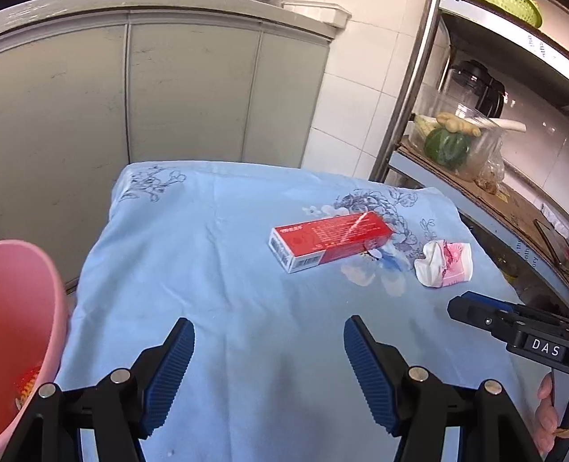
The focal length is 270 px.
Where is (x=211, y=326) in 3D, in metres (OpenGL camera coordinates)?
(-0.053, -0.069, -0.186)

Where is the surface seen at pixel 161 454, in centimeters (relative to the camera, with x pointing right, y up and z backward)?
(-7.0, -12.7, -10.7)

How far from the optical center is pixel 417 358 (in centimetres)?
19.9

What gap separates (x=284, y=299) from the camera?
222 millimetres

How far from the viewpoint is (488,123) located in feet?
1.488

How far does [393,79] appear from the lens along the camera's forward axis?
81.0 centimetres

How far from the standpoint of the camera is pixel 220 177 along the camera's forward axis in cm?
32.2

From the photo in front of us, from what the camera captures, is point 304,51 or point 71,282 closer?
point 71,282

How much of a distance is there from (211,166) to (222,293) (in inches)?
7.46

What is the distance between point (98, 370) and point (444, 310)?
31.6cm

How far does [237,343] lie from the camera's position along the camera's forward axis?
0.594 ft

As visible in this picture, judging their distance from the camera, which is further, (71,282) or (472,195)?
(71,282)

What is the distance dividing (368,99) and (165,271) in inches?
37.89

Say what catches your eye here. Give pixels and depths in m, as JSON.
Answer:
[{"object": "metal shelf rack", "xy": [420, 74], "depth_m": 0.445}, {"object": "blue tablecloth", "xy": [228, 269], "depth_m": 0.232}, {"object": "green pepper", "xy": [447, 147], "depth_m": 0.480}]

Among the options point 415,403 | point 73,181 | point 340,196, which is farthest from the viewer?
point 73,181

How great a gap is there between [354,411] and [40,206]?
0.679 metres

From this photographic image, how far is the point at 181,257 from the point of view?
0.755 ft

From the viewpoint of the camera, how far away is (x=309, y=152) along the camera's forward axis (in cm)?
117.6
